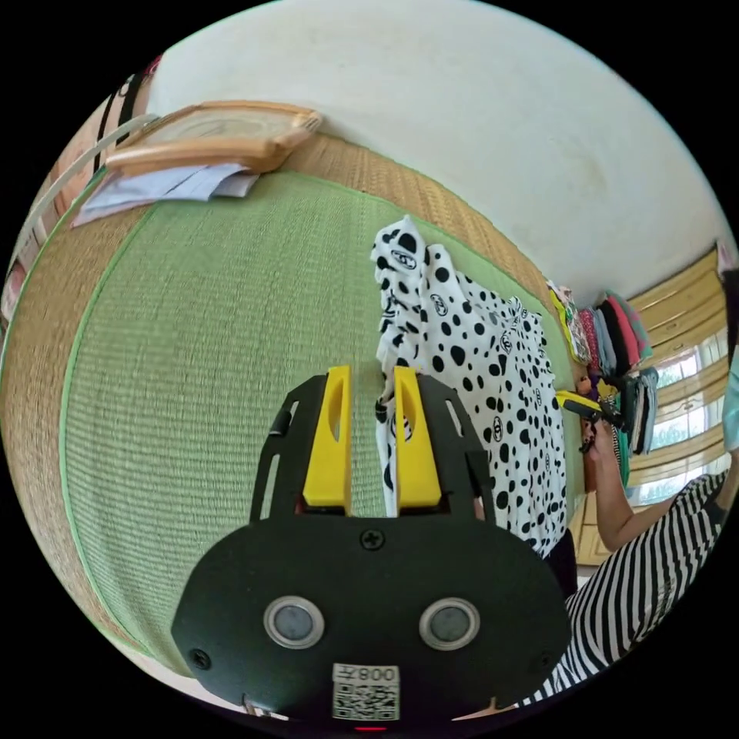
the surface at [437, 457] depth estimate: 7 centimetres.
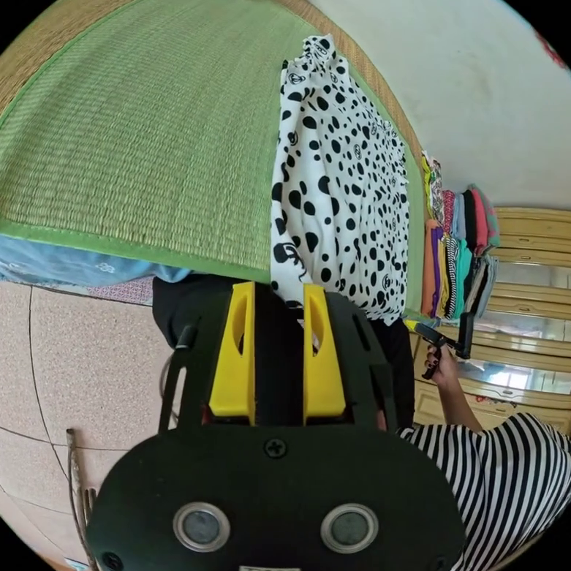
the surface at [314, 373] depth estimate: 7 centimetres.
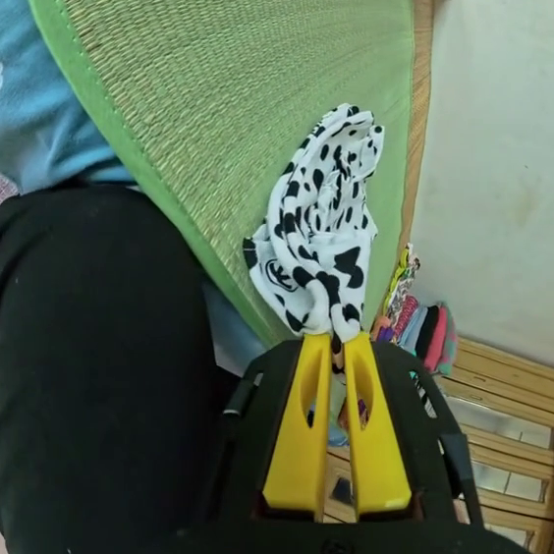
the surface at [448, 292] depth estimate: 162 centimetres.
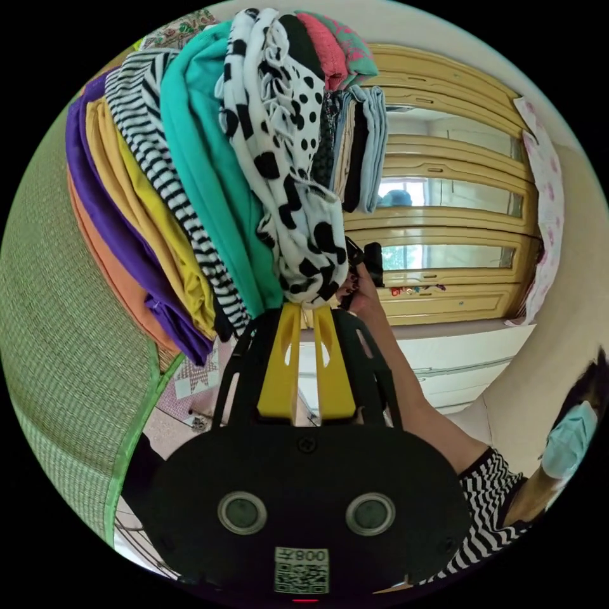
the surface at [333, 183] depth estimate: 43 centimetres.
